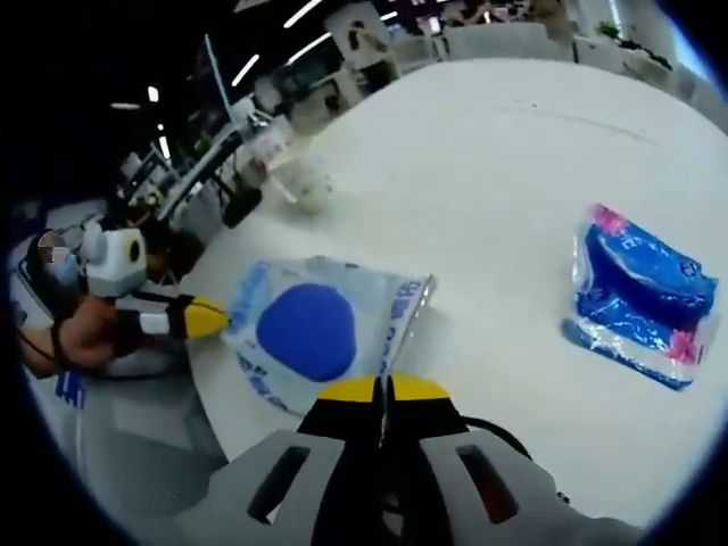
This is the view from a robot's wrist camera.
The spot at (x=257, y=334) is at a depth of 193 mm.
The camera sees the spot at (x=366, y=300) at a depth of 167 mm.
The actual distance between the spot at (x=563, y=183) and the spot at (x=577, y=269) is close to 109 mm.
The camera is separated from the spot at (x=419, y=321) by 155 mm.
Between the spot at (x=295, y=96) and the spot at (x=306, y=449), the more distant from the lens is the spot at (x=295, y=96).
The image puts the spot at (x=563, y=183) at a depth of 163 mm.
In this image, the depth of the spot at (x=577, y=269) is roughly 107 mm.
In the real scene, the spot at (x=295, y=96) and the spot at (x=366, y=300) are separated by 4828 mm, point to point.
